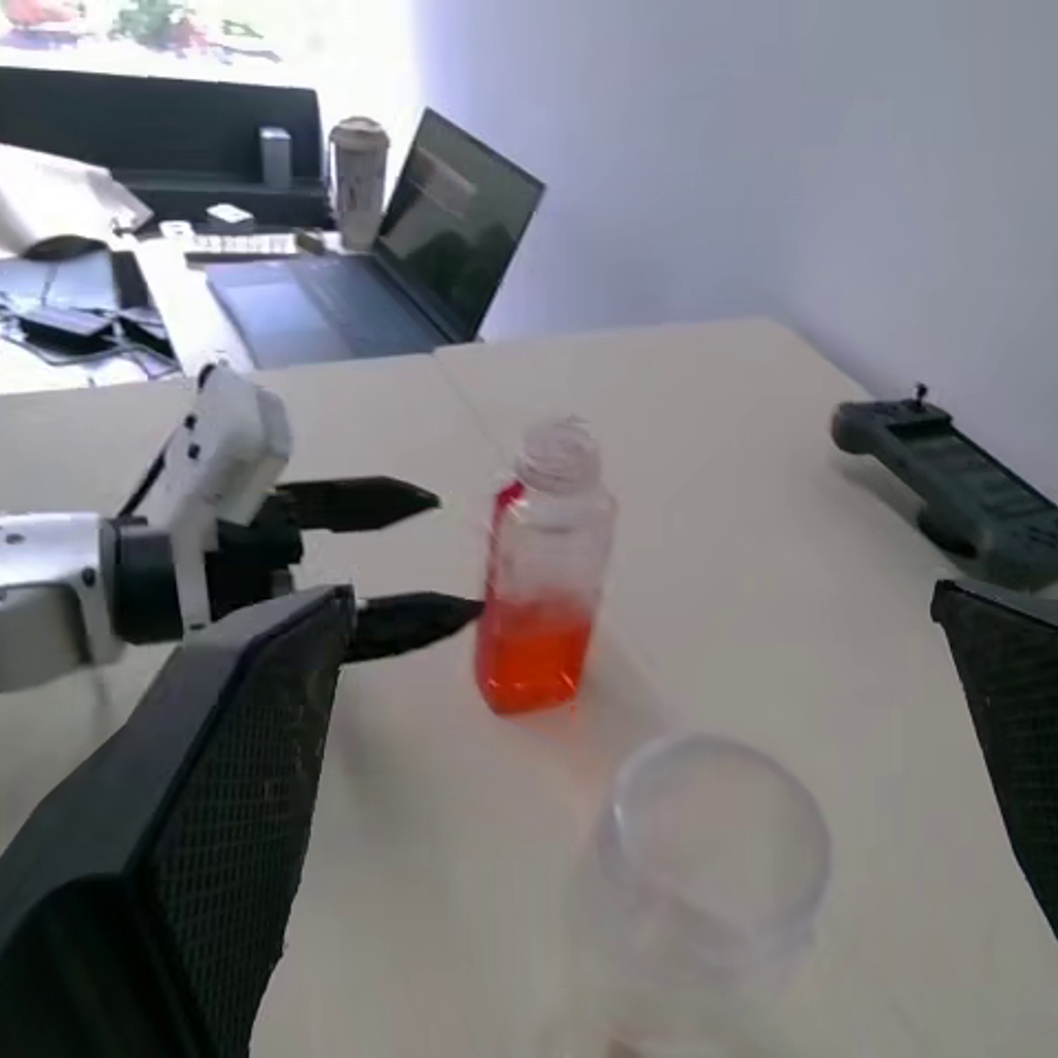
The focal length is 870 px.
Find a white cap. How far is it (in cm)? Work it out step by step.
Pixel: (558, 461)
Endpoints: (558, 419), (558, 492)
Size in the image = 492 - 419 = 73 px
Real size ~ 3.1 cm
Depth = focal length * real size / size in the image = 870 * 3.1 / 73 = 36.9 cm
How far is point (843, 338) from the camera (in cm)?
85.3
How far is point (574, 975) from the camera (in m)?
0.351
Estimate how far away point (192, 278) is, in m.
1.209
